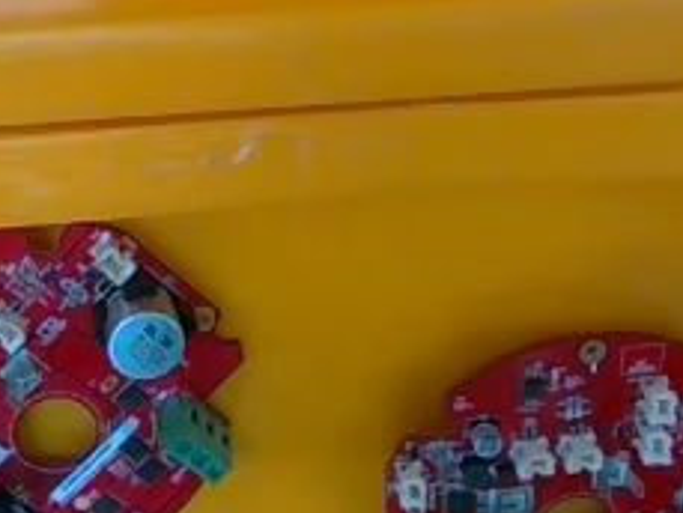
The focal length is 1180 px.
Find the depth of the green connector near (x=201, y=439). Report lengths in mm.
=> Approximately 262 millimeters.
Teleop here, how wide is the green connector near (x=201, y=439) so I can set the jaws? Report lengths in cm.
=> Best guess: 2 centimeters.
